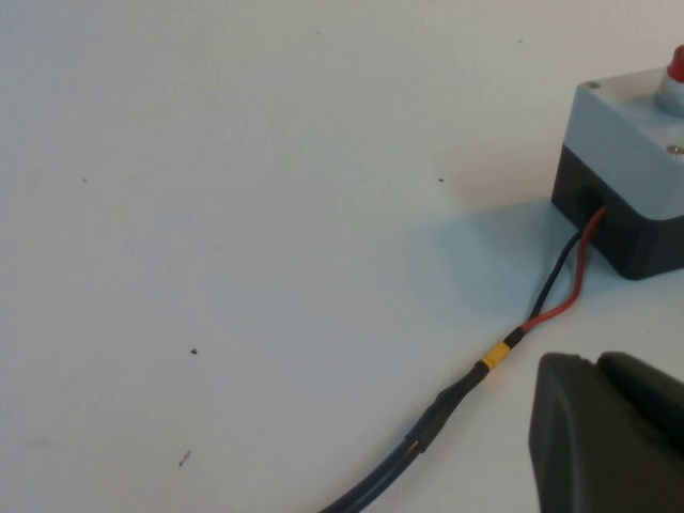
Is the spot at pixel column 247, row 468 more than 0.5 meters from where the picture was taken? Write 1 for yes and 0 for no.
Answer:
0
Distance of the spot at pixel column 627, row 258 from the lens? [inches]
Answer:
Roughly 11.7 inches from the viewpoint.
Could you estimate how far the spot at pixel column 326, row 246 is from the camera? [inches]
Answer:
Roughly 13.2 inches from the viewpoint.
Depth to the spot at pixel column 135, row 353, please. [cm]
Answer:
About 28.9 centimeters from the camera.
